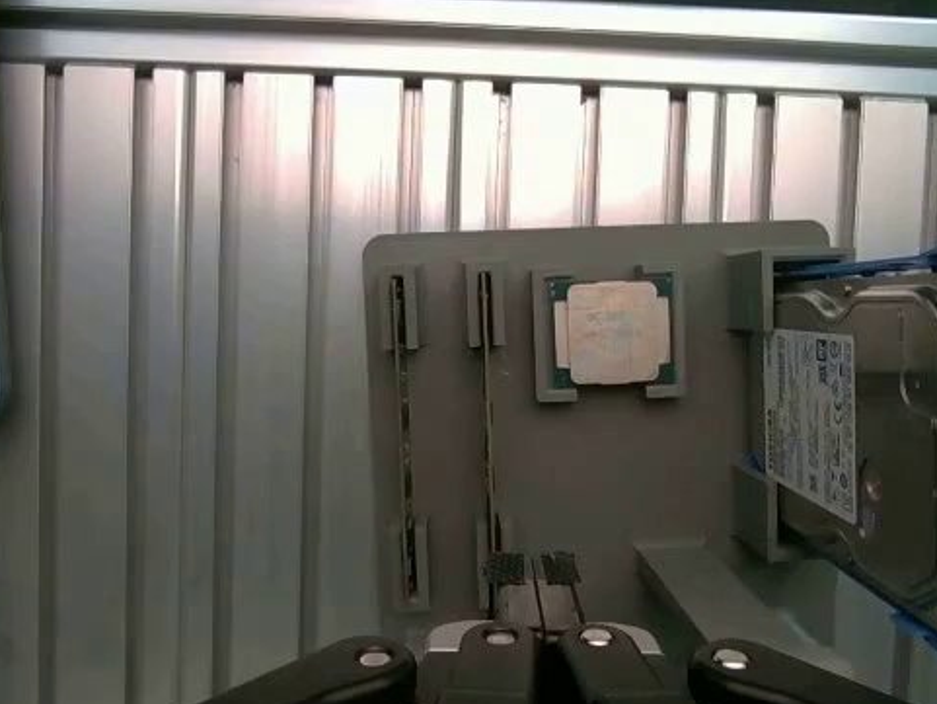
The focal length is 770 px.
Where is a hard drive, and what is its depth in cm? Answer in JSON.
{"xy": [899, 463], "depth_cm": 22.2}
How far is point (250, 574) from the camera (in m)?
0.35
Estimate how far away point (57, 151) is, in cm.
34.1
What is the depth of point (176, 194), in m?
0.34
